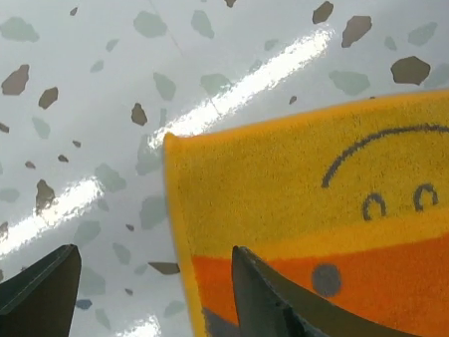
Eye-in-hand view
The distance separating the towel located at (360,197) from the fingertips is 13.4 cm.
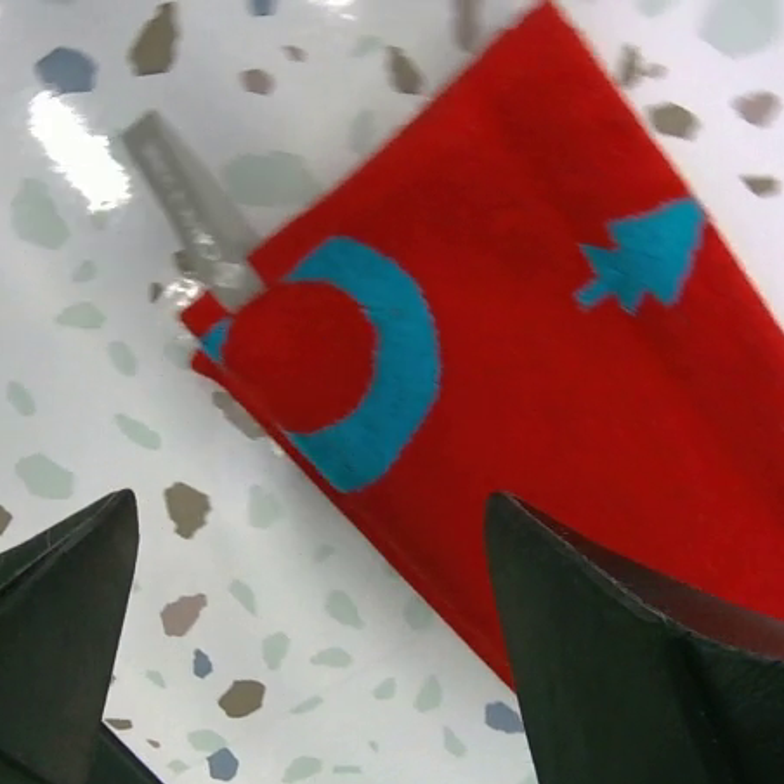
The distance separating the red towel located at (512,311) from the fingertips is 8.7 cm.
